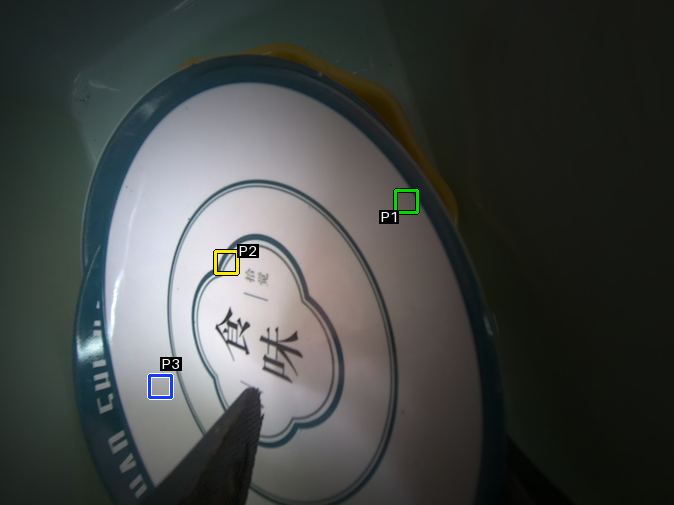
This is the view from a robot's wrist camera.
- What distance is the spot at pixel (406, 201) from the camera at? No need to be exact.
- From the lens, the spot at pixel (406, 201) is about 3 inches away.
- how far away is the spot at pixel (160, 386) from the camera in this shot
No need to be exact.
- The camera is separated from the spot at pixel (160, 386) by 6 inches.
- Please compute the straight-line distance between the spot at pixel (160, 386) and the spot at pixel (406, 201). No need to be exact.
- The spot at pixel (160, 386) and the spot at pixel (406, 201) are 6 inches apart.
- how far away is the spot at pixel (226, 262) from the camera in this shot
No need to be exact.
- Along the camera's viewing axis, the spot at pixel (226, 262) is 5 inches out.
